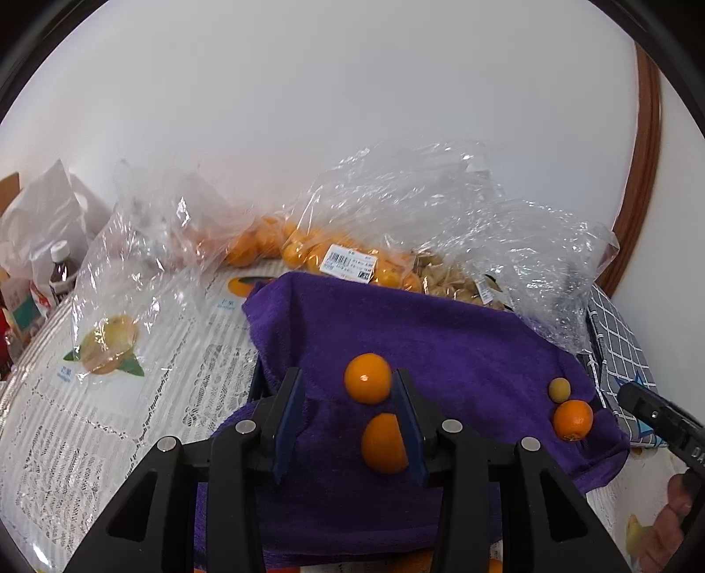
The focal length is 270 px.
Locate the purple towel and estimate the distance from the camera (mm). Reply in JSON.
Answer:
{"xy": [462, 353], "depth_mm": 250}

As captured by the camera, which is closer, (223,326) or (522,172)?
(223,326)

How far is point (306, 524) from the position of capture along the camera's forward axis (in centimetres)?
10.7

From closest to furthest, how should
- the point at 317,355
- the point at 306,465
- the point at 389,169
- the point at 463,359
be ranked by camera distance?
1. the point at 306,465
2. the point at 317,355
3. the point at 463,359
4. the point at 389,169

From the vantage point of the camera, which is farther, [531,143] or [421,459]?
[531,143]

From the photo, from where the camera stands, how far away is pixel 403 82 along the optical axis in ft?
0.91

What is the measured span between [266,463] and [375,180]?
0.33 m

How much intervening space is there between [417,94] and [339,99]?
0.367 ft

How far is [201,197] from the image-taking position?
237mm

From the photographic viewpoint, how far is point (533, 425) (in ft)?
0.61

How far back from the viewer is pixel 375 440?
0.452ft

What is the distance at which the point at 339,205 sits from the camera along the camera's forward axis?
31.8 cm

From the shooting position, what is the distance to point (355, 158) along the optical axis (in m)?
0.30

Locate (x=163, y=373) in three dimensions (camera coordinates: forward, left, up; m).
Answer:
(0.161, 0.136, -0.049)

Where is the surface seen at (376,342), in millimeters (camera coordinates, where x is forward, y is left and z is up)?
(239, -25, -31)

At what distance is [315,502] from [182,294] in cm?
19.7

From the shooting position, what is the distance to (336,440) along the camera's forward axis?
155 millimetres

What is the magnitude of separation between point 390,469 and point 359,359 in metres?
0.07
